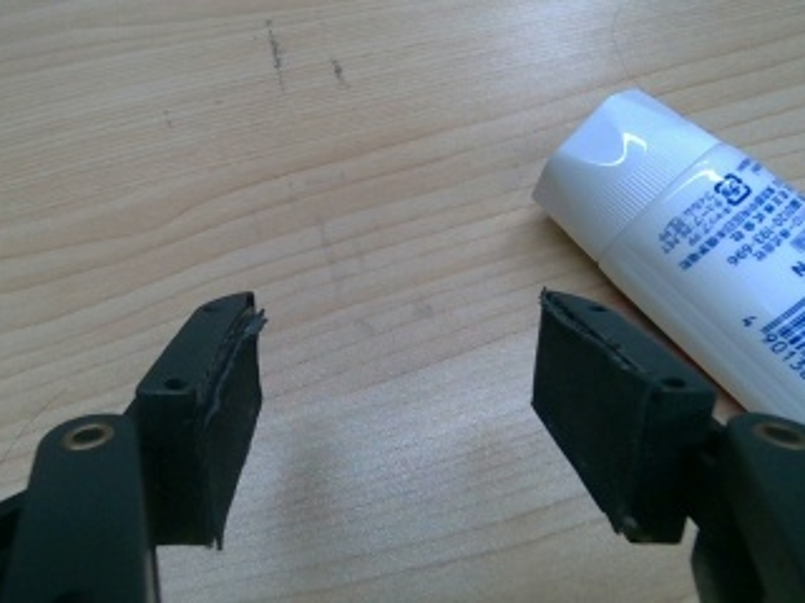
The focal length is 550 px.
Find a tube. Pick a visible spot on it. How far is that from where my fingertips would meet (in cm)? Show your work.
Where the fingertips would meet: at (389, 338), depth ≈ 11.4 cm
Tube: at (743, 270), depth ≈ 11.4 cm
Ahead = object depth − fingertip depth = 11.4 − 11.4 = 0.0 cm
Right of the fingertips ≈ 7.4 cm
Down from the fingertips ≈ -1.4 cm
Straight-line distance = √(ahead² + right² + down²) = √(0.0² + 7.4² + (-1.4)²) = 7.5 cm
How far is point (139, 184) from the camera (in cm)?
18.3
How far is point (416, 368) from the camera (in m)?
0.144
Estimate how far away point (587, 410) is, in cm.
8.3
